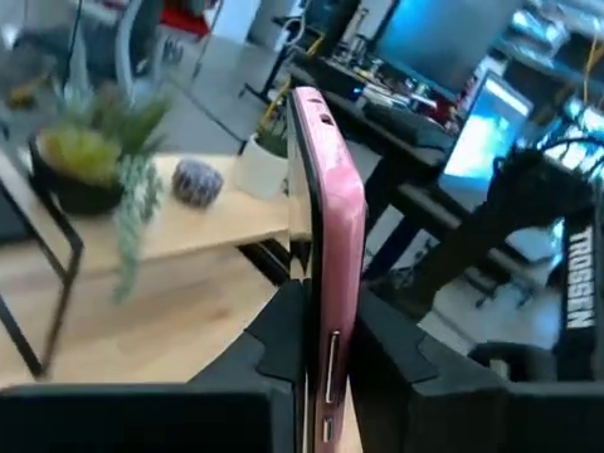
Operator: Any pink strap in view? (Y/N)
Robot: N
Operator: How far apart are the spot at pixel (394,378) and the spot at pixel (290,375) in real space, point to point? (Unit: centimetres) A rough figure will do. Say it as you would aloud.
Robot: two centimetres
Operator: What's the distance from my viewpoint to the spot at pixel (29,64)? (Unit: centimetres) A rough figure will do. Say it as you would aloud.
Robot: two hundred centimetres
